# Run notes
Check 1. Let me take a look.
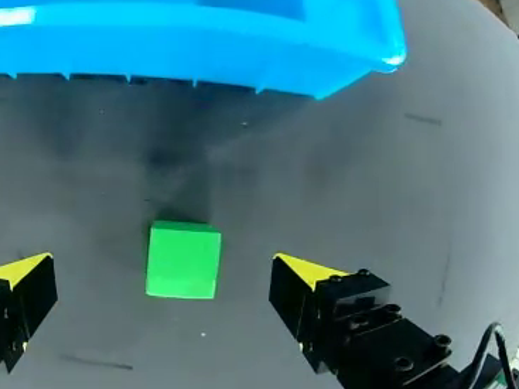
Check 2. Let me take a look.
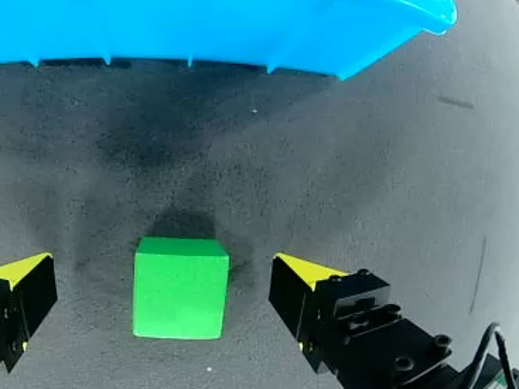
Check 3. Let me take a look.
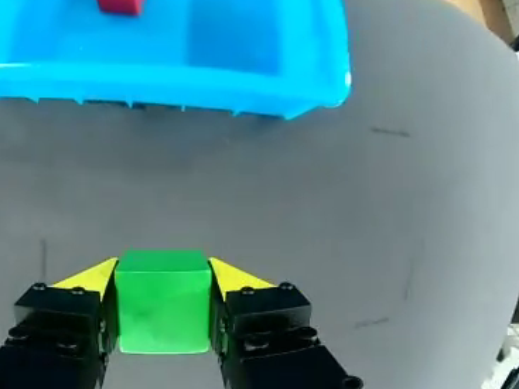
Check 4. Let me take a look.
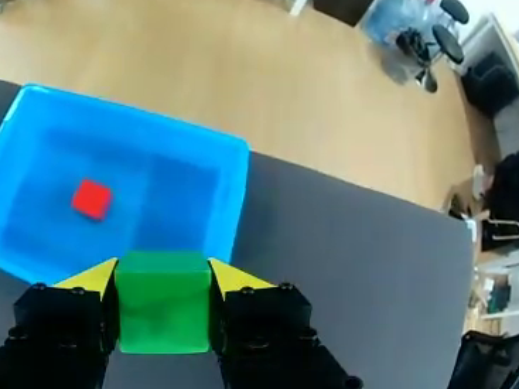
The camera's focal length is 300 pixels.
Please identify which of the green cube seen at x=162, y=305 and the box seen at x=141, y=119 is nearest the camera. The green cube.
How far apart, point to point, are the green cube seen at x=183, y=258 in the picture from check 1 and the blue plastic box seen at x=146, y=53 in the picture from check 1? Approx. 8.6 cm.
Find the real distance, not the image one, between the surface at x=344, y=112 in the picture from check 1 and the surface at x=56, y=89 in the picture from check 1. Approx. 16.6 cm.
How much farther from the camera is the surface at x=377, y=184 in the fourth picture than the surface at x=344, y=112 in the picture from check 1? 117.6 cm.
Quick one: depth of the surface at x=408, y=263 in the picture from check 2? Approx. 14.8 cm.
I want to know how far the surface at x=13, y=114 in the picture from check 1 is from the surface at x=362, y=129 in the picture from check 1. Approx. 20.5 cm.
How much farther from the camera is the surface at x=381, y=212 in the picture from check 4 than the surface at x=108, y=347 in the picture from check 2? 28.7 cm.
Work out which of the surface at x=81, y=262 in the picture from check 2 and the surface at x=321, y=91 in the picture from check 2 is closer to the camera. The surface at x=81, y=262 in the picture from check 2.
